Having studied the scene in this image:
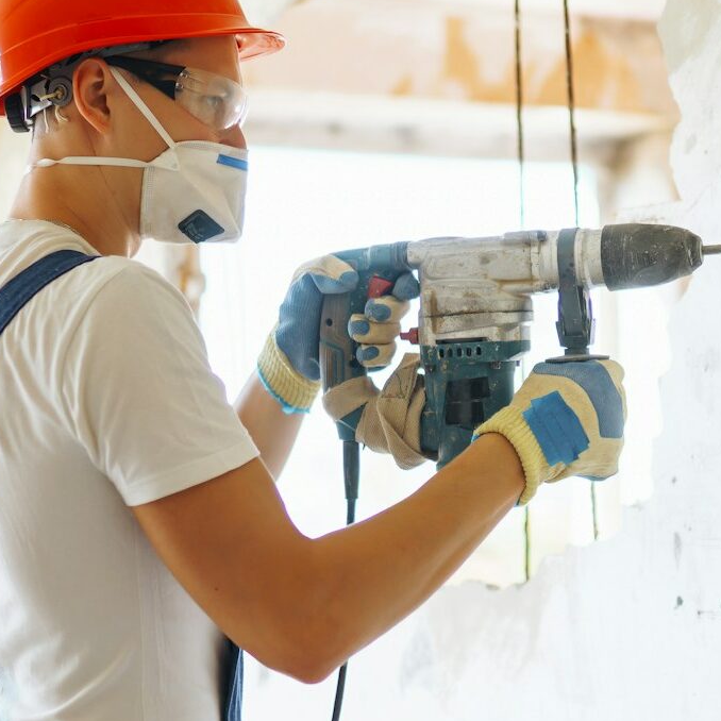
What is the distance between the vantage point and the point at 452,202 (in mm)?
4161

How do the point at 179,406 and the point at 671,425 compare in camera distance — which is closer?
the point at 179,406

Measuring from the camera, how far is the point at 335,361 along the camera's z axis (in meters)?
1.53

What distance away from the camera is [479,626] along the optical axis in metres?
1.87

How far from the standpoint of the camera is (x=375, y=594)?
1.08 meters

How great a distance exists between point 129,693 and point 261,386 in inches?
20.1

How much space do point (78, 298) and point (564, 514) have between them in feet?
10.9

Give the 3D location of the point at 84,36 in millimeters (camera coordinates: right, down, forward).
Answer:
(-242, -284, 1265)

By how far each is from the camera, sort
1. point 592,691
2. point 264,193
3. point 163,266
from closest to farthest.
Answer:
point 592,691, point 163,266, point 264,193

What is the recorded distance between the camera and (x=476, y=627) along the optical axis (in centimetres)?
188

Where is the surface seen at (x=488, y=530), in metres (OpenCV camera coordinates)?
(0.10, 0.14, 1.20)

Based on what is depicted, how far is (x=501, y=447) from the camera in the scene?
3.94 ft

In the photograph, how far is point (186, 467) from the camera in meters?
1.05

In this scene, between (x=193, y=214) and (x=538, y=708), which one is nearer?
(x=193, y=214)

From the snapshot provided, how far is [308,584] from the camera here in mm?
1053

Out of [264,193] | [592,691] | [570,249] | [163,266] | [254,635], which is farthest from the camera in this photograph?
[264,193]

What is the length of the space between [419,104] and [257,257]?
29.4 inches

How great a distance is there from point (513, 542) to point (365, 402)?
98.2 inches

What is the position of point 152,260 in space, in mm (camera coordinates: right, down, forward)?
(-393, -190, 2726)

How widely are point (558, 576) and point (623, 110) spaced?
2.70 m

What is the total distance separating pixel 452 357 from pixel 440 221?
8.84 feet

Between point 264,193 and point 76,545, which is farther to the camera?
point 264,193

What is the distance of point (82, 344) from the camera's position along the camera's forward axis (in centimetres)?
106
